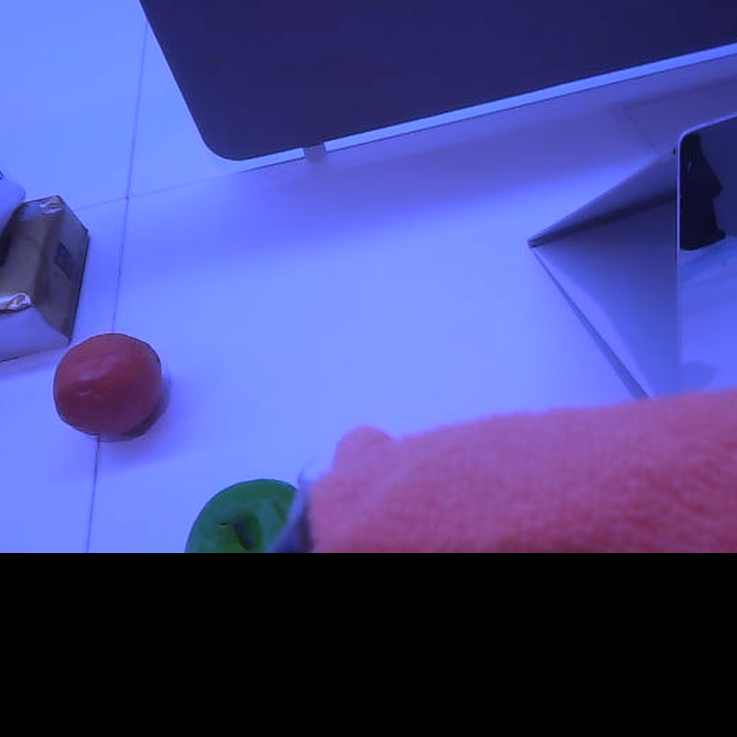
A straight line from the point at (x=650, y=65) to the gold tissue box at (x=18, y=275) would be 65.8 cm long.
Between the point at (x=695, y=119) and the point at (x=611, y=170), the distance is 11.1 cm.
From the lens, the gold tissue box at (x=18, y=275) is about 54.3 cm away.
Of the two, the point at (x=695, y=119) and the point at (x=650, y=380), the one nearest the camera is the point at (x=650, y=380).
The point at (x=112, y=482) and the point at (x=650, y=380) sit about 39.0 cm from each other.
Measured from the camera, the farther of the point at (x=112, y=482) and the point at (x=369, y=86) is the point at (x=369, y=86).
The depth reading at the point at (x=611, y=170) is 59.3 cm.
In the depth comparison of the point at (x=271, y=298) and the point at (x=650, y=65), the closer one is the point at (x=271, y=298).
